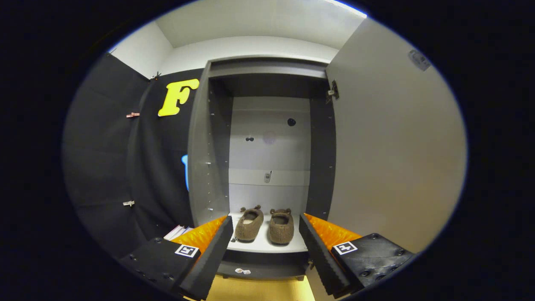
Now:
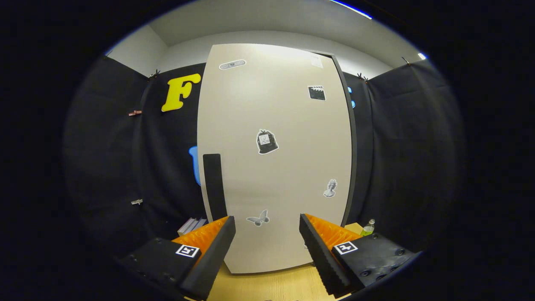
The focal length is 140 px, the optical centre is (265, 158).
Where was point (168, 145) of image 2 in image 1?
[162, 150]
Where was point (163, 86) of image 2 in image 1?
[162, 89]
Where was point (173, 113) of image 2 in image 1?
[169, 118]
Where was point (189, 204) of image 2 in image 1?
[178, 210]
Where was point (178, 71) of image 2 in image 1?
[179, 75]
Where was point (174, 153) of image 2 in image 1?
[167, 158]
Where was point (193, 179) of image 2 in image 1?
[183, 186]
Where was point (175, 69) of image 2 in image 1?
[176, 73]
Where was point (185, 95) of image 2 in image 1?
[182, 101]
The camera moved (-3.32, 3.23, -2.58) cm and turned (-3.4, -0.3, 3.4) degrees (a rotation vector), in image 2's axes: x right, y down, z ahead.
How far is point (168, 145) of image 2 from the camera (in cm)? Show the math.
Same point in image 1: (162, 150)
Lens distortion: too large to triangulate
Depth by eye ≈ 71.8 cm
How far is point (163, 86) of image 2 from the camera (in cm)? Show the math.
Same point in image 1: (162, 89)
Lens distortion: too large to triangulate
Depth by eye ≈ 70.4 cm
